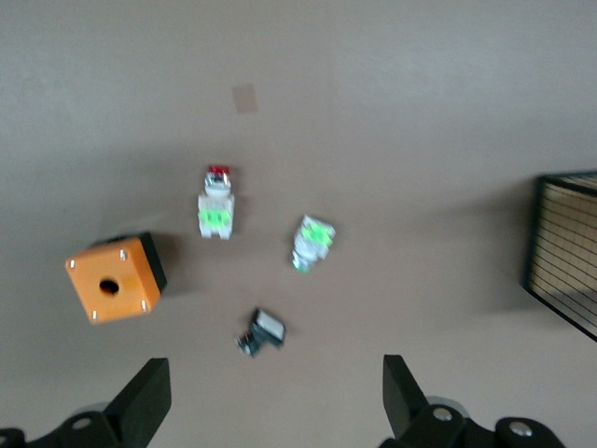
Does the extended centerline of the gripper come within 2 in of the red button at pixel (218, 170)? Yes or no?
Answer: no
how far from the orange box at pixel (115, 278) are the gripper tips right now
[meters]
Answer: About 0.297 m from the orange box at pixel (115, 278).
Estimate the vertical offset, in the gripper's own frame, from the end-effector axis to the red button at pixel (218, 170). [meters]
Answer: The TCP, moving up or down in the tool frame to center on the red button at pixel (218, 170), needs to go 0.105 m up.
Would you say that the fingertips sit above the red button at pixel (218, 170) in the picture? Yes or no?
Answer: No.
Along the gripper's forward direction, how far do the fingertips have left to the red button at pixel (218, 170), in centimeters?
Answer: The red button at pixel (218, 170) is 25.2 cm ahead.
